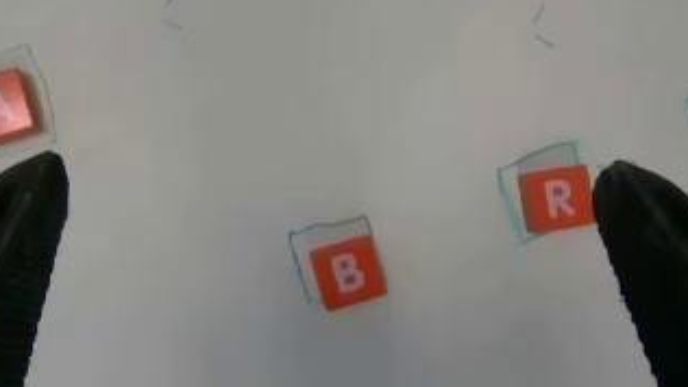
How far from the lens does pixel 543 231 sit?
35.4 cm

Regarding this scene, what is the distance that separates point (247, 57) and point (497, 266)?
6.35 inches

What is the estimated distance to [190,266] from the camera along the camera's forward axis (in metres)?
0.335

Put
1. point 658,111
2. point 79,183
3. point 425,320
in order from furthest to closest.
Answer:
point 658,111 → point 425,320 → point 79,183

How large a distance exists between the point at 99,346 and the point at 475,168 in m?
0.204

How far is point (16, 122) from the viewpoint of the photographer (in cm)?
31.2

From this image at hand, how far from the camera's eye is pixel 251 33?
0.344 meters

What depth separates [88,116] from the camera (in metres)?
0.331

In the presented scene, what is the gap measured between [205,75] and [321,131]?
63 mm

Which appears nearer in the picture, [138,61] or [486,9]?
[138,61]

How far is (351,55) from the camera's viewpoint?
35.1 cm

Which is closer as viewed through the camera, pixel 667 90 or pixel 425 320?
pixel 425 320

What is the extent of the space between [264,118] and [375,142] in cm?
5.6

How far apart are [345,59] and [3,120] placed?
0.543ft

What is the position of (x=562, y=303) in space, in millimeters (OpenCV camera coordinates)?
(108, 55, 363)

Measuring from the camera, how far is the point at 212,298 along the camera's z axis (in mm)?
336

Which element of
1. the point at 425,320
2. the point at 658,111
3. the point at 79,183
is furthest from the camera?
the point at 658,111

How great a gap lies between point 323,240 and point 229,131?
0.230ft

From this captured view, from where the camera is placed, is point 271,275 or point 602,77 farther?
point 602,77

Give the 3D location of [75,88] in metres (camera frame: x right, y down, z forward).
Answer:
(-0.131, -0.051, 0.330)

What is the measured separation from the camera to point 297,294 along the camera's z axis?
0.342 meters

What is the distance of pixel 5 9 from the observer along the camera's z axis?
0.327 metres

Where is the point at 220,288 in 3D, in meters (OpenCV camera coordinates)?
(-0.060, 0.046, 0.337)
